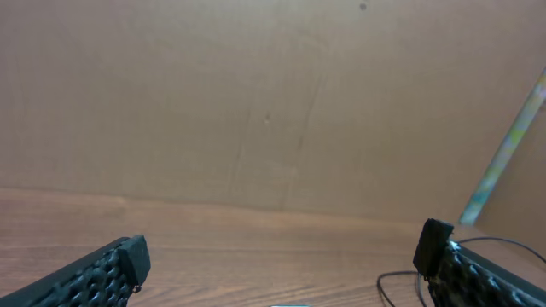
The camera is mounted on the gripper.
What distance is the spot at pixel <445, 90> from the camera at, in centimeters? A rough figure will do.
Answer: Looks like 75 cm.
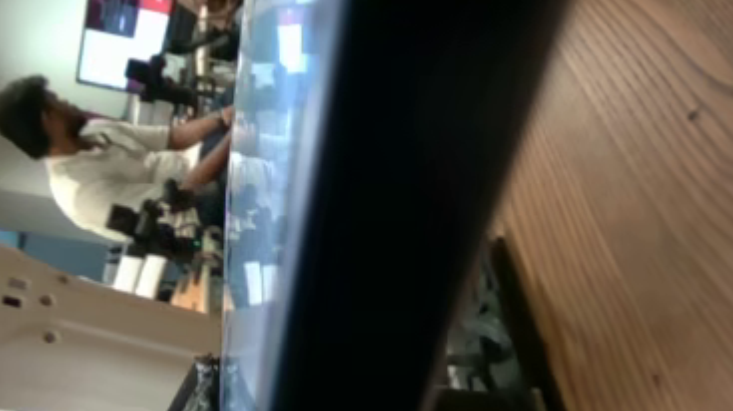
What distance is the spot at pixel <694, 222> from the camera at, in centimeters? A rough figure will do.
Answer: Looks like 37 cm.
